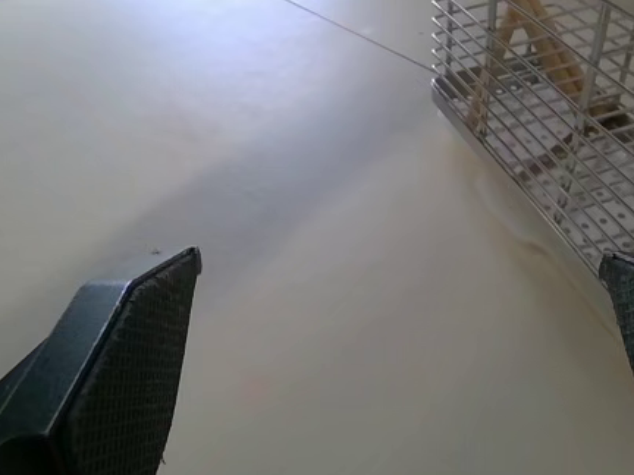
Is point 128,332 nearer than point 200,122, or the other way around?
point 128,332

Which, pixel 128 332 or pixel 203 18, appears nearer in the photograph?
pixel 128 332

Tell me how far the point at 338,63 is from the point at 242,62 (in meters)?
0.079

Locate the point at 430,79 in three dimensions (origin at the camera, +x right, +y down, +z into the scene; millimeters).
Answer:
(81, -113, 413)

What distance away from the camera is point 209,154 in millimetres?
381

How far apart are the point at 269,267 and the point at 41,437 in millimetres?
245

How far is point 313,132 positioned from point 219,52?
0.509ft

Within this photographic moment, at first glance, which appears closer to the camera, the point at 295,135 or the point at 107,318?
the point at 107,318

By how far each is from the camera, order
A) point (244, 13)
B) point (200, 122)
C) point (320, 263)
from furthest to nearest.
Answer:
point (244, 13), point (200, 122), point (320, 263)

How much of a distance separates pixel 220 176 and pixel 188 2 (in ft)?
0.955

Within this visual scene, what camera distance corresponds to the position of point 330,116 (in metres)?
0.395

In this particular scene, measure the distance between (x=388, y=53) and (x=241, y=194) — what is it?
0.185 meters

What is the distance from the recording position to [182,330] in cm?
9.4

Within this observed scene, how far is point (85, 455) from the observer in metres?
0.061

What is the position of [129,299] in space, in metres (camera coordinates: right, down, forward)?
(-0.024, 0.008, 0.075)

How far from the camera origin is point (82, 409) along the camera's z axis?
60 mm

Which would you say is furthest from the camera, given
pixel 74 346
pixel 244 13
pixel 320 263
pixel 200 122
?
pixel 244 13

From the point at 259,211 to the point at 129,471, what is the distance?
26.7 cm

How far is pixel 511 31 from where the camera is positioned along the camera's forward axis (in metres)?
0.305

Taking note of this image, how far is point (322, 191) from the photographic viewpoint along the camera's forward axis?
34.0 cm

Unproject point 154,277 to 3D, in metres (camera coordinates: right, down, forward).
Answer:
(-0.024, 0.006, 0.085)

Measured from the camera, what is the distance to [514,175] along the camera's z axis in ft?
1.031

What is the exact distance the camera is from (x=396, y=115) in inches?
15.22
